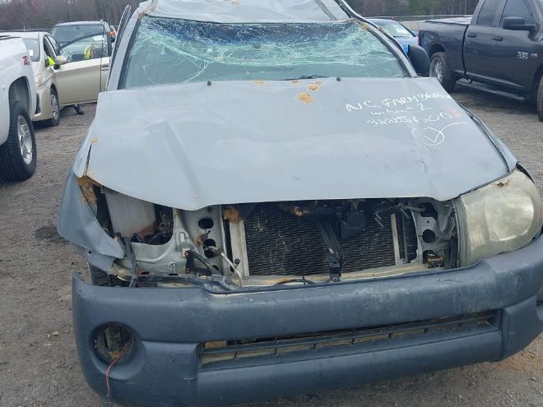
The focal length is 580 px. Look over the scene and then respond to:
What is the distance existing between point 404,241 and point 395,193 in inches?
11.8

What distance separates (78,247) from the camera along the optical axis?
2448 millimetres

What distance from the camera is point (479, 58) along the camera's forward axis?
936 centimetres

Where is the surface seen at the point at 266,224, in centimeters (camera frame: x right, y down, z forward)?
(-2, 9, 247)

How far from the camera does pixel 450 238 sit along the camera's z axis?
2.50m

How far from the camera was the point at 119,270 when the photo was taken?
2287 mm

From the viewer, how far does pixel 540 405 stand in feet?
8.44

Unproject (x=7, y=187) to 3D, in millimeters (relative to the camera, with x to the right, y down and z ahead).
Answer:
(-2684, -167, 5845)

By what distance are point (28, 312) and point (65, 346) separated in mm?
495

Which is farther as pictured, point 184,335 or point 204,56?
point 204,56

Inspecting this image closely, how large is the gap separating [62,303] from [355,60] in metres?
2.35

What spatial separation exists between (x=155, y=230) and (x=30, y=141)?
4.26m

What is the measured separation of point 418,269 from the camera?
8.19ft

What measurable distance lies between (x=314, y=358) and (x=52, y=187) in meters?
4.38

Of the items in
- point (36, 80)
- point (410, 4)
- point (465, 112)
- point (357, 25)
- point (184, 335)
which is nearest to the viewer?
point (184, 335)

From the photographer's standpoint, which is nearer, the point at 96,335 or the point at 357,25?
the point at 96,335

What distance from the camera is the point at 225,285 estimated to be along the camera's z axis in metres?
2.24

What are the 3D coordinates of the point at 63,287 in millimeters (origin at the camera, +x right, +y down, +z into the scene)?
(-1322, 534, 3670)

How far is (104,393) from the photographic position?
7.16 ft

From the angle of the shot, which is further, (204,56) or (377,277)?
(204,56)

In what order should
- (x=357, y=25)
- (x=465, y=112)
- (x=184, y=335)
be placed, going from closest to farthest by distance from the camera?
(x=184, y=335) < (x=465, y=112) < (x=357, y=25)

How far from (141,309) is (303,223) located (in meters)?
0.80

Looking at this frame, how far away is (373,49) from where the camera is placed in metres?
3.85
